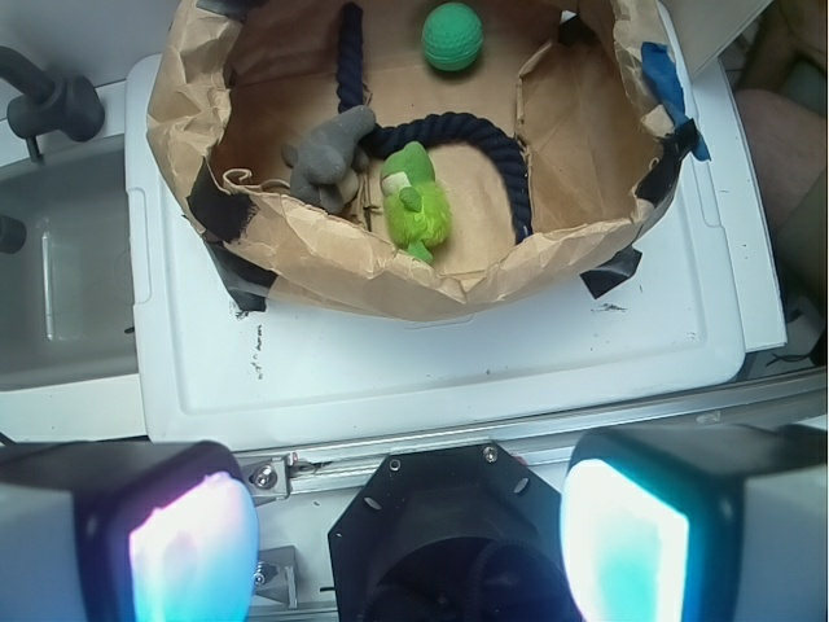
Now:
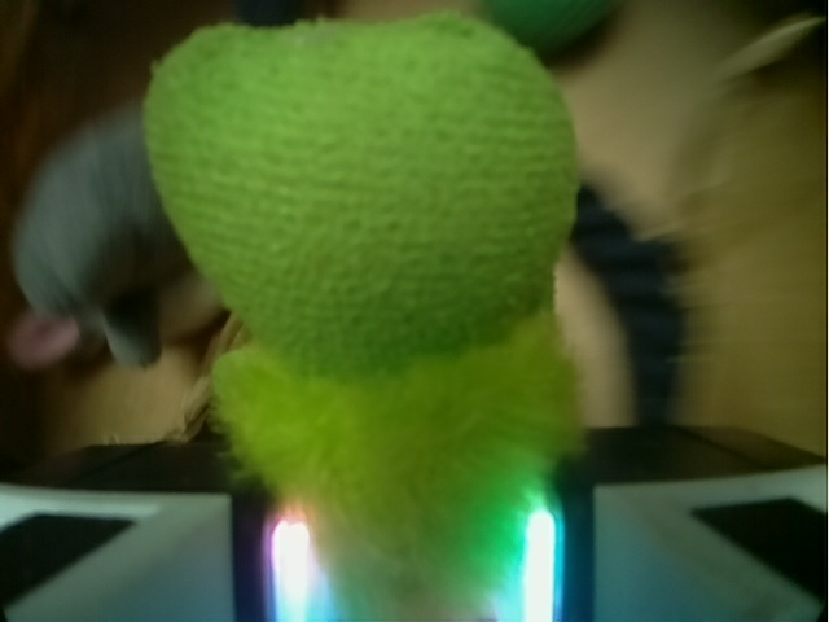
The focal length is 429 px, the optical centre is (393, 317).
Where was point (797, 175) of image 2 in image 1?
[562, 104]
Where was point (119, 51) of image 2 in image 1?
[264, 95]
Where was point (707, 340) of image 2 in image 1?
[537, 171]
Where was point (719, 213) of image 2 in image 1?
[532, 124]
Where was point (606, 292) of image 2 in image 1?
[495, 160]
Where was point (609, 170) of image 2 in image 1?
[489, 117]
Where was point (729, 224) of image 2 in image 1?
[537, 128]
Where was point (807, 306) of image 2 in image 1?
[575, 152]
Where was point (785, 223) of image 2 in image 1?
[560, 123]
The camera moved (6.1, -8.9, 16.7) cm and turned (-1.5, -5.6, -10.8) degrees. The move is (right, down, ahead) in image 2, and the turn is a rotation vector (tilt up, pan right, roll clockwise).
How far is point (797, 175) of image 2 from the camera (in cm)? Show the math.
In image 1: (562, 104)
Lens distortion: too large to triangulate
Depth by eye ≈ 10.3 cm
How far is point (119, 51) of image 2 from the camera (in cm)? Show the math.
In image 1: (264, 95)
Lens distortion: too large to triangulate
Depth by eye ≈ 13.4 cm
